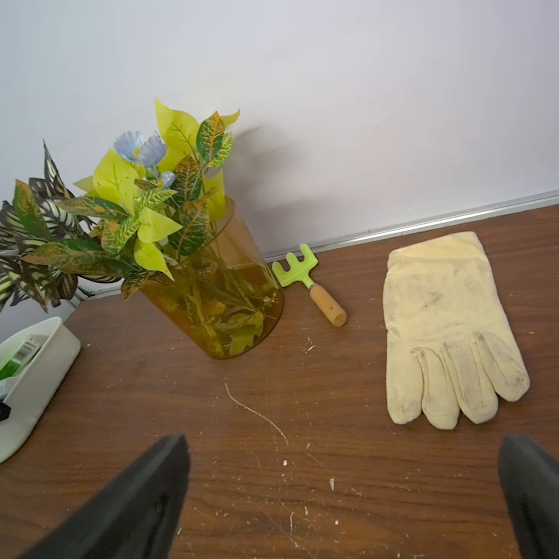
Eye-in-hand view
Question: how far is the amber plant pot at x=217, y=315 from the cream glove at x=448, y=326 in real life
a: 43.6 centimetres b: 29.1 centimetres
Answer: b

Question: The amber plant pot at x=217, y=315 and the cream glove at x=448, y=326: which of them is farther from the lens?
a: the cream glove b: the amber plant pot
Answer: b

Question: Edge to edge, how wide is the cream glove at x=448, y=326?
a: 22.0 centimetres b: 36.1 centimetres c: 13.3 centimetres d: 8.1 centimetres
Answer: c

Question: how far away is the storage box at x=39, y=378 from the camera in this shot
a: 28.4 centimetres b: 56.7 centimetres
Answer: b

